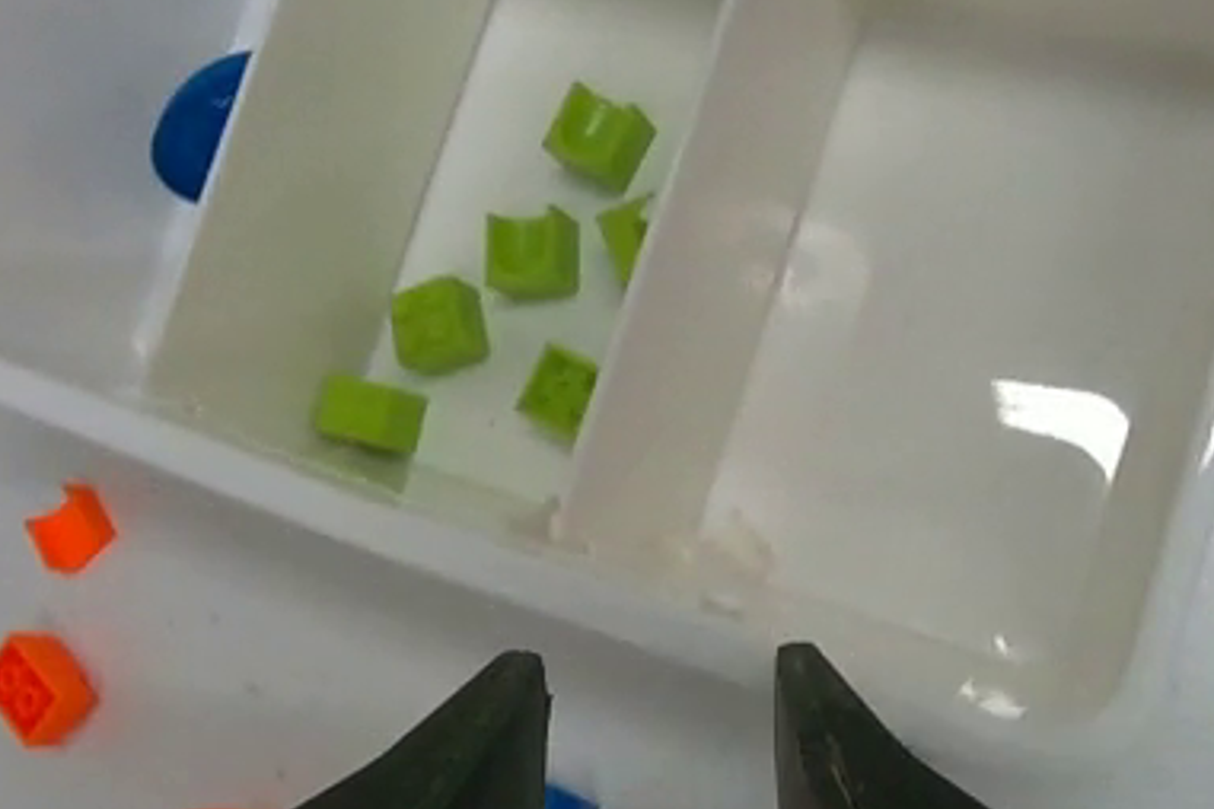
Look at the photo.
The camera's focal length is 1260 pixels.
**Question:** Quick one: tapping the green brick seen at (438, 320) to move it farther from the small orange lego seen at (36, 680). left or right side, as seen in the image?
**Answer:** left

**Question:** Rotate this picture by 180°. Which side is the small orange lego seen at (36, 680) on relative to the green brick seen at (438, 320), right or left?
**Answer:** right

